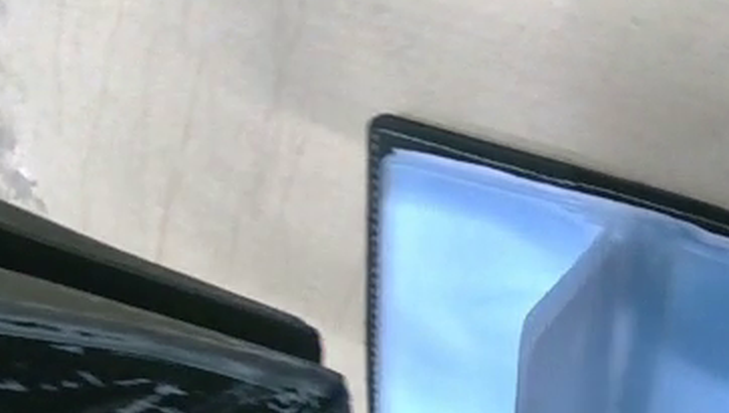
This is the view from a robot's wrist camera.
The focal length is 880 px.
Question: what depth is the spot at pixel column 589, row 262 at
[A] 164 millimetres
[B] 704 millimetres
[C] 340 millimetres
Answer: [A]

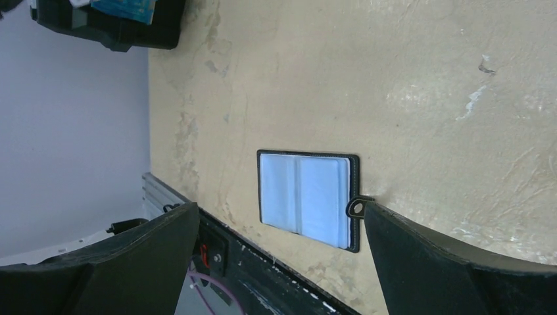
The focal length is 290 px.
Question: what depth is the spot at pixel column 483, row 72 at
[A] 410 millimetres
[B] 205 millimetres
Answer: [B]

